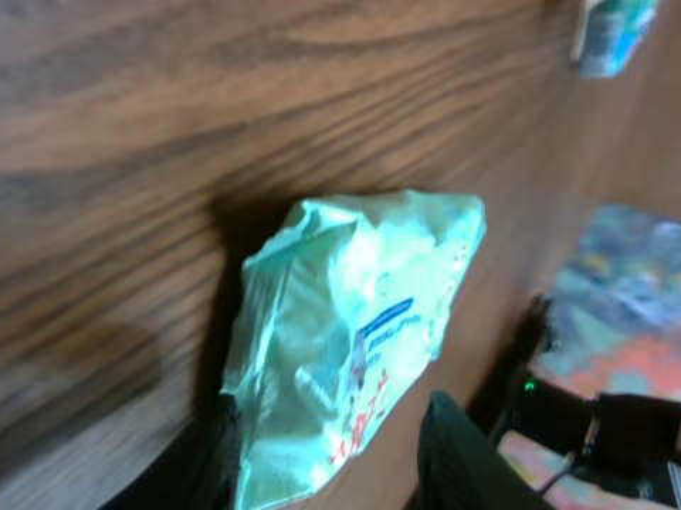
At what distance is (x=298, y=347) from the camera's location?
0.328 ft

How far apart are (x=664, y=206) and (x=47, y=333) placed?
40.91 inches

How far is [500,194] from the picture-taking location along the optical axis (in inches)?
10.51

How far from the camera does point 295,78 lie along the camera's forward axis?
0.318 feet

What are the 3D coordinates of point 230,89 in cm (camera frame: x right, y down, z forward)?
(-2.0, -3.0, 8.3)

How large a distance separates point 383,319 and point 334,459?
0.122ft

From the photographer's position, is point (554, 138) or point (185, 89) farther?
point (554, 138)

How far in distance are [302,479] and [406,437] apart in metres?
0.035

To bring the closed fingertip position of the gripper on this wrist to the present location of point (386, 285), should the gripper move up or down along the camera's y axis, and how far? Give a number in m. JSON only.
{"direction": "up", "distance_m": 0.026}

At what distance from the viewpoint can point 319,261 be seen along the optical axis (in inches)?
3.79

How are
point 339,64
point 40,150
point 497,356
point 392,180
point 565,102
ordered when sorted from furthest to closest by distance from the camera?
point 497,356 > point 565,102 > point 392,180 > point 339,64 > point 40,150

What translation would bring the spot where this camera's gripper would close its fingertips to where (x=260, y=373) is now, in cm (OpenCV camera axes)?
(-1.0, -0.8, 0.6)

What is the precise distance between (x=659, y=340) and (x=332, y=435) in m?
1.058

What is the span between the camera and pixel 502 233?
1.003 ft

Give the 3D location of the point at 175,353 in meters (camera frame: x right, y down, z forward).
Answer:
(-0.035, 0.021, 0.095)

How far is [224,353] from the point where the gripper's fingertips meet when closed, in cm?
2.7

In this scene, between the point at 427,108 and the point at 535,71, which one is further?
the point at 535,71

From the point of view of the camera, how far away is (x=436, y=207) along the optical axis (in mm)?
144

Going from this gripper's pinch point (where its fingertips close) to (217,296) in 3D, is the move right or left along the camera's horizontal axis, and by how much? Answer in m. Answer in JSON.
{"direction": "left", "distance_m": 0.019}

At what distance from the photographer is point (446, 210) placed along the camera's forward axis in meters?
0.148

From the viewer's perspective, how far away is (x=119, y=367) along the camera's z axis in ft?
0.274

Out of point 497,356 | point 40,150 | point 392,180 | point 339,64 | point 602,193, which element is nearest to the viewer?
point 40,150

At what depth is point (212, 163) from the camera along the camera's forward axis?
8.6 cm

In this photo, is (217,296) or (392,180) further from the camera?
(392,180)

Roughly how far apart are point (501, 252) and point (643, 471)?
229 mm

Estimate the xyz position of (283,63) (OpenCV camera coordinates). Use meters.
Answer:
(-0.012, -0.039, 0.092)
